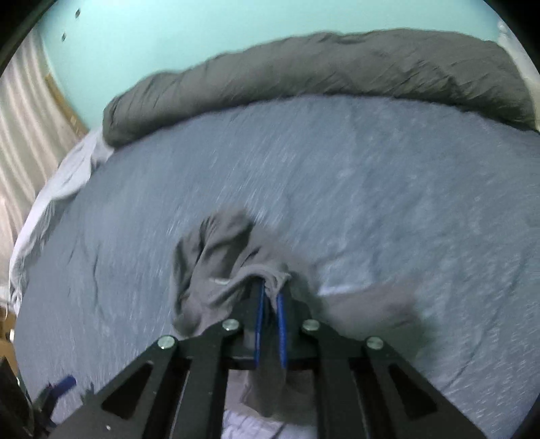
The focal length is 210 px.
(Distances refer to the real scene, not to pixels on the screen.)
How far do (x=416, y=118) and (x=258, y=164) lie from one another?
40.2 cm

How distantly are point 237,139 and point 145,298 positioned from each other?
0.372 m

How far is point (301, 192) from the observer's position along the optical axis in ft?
0.957

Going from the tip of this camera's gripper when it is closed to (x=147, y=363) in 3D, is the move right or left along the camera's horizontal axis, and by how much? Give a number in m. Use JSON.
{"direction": "left", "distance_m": 0.042}

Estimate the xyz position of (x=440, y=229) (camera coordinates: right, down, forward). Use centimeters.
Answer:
(21.4, -0.4, 19.7)

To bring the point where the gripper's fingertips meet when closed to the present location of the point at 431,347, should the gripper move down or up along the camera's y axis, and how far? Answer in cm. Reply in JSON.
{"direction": "down", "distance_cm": 7.3}

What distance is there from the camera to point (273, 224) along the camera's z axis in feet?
0.880

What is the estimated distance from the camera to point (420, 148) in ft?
0.955

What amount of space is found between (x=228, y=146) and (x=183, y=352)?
1.432 ft

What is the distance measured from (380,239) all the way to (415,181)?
0.427ft

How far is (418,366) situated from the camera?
0.123m

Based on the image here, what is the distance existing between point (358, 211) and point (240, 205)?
16.6 cm

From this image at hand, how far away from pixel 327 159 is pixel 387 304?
0.249m

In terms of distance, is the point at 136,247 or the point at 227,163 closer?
the point at 136,247

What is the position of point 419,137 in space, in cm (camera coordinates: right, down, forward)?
(30.3, -19.4, 31.0)

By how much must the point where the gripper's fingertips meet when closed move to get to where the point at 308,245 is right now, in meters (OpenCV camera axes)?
(0.043, -0.022, 0.109)

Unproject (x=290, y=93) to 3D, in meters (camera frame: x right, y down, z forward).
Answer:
(0.058, -0.393, 0.491)

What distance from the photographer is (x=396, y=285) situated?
0.578ft

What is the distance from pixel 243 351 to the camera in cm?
6.4

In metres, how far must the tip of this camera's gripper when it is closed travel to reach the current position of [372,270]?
0.127

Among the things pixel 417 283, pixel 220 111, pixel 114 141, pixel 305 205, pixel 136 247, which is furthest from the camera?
pixel 114 141

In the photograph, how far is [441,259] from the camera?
6.96 inches

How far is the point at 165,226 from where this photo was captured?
1.053ft

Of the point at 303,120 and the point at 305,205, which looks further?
the point at 303,120

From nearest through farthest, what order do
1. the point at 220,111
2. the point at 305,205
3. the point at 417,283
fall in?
the point at 417,283 → the point at 305,205 → the point at 220,111

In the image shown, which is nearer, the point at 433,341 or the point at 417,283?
the point at 433,341

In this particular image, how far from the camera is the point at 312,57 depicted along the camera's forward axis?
0.417 m
